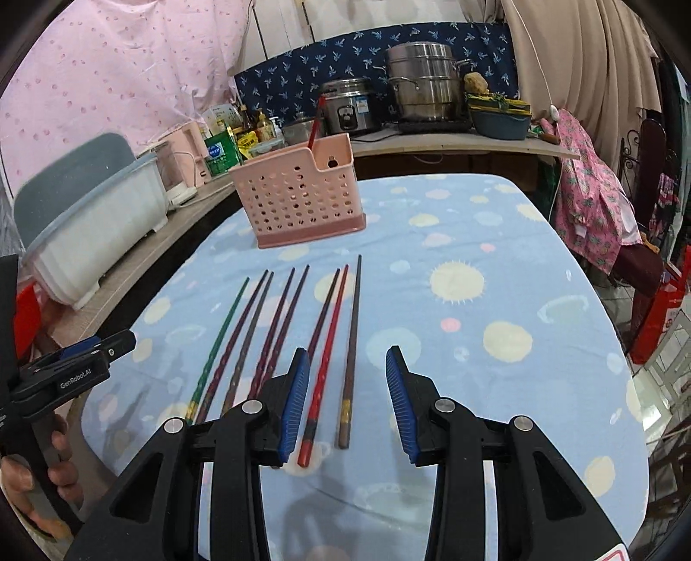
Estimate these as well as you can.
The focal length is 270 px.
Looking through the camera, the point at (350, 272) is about 326 millimeters away.
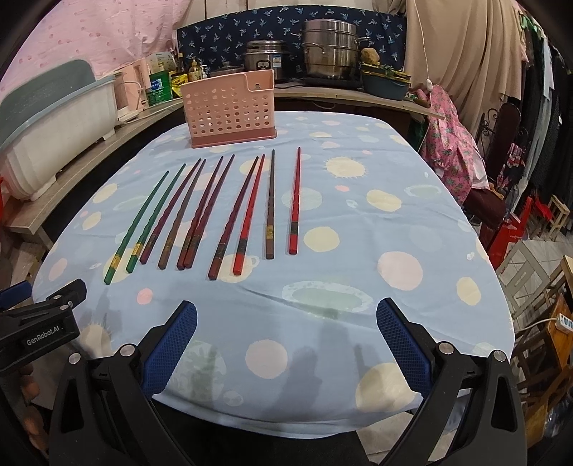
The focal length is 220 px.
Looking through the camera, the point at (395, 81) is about 670 millimeters away.
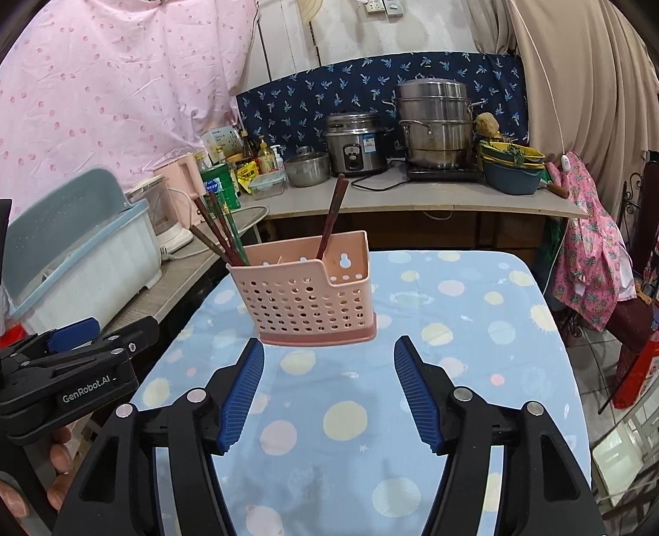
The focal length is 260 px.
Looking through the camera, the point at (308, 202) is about 839 millimeters away.
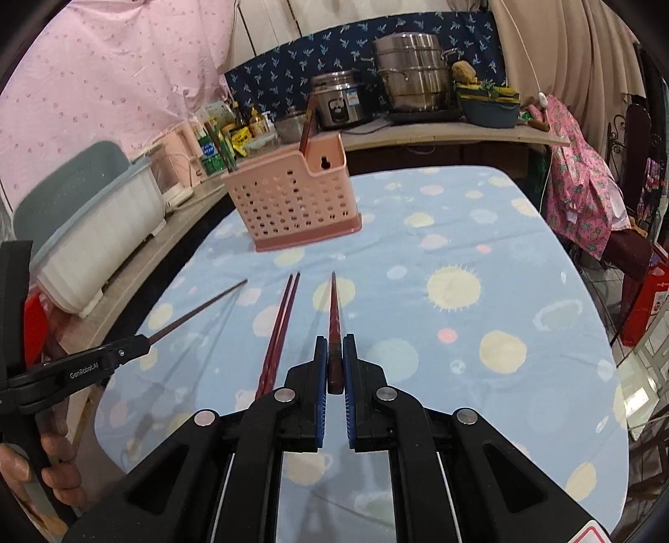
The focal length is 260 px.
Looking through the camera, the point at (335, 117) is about 902 millimeters away.
